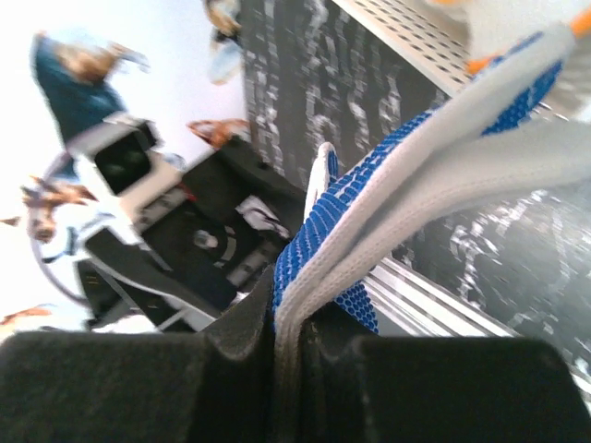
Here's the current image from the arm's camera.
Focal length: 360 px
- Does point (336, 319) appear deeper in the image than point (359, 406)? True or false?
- True
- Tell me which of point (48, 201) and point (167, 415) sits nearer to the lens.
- Point (167, 415)
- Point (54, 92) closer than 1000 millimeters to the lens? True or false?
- True
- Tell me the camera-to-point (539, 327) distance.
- 330 millimeters
